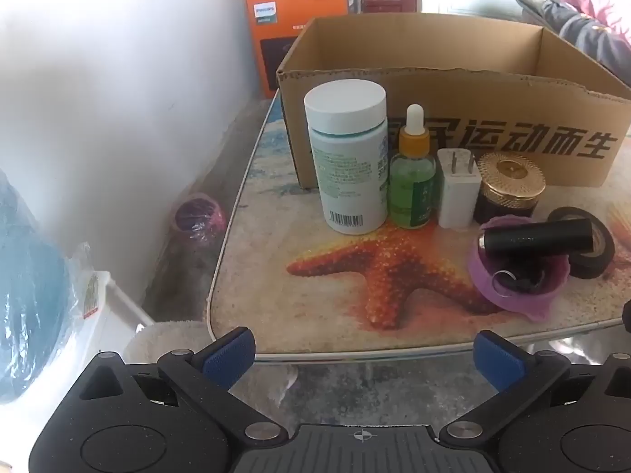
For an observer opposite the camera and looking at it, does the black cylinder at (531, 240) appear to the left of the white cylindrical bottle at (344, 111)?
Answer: yes
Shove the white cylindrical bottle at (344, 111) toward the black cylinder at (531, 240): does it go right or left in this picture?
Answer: right
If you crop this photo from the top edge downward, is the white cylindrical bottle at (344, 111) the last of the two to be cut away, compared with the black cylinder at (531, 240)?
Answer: no
